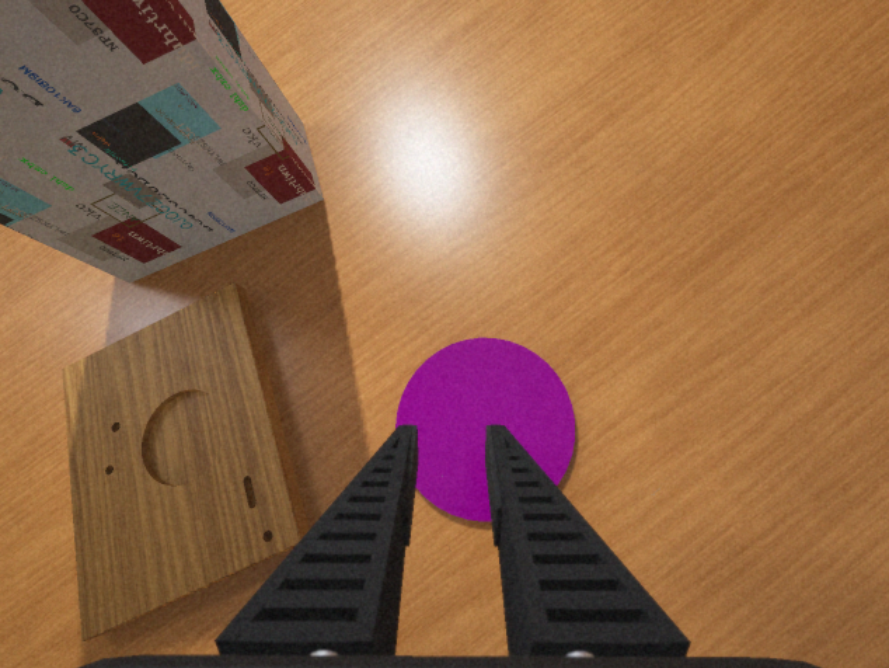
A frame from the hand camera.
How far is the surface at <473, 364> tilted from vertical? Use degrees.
Around 90°.
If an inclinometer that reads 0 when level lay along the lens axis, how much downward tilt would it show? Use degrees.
Around 69°.
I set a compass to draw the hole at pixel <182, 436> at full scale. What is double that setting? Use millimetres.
Around 51 mm.
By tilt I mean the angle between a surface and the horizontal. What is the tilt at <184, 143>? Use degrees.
Around 90°.
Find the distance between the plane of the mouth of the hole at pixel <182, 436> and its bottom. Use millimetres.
Around 4 mm.
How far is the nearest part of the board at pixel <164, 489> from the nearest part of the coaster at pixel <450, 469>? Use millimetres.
Around 56 mm.
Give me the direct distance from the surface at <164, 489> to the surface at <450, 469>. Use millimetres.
Around 151 mm.
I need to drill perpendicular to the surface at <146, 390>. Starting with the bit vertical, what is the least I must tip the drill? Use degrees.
Around 0°.
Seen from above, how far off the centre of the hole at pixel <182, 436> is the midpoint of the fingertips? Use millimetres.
Around 161 mm.
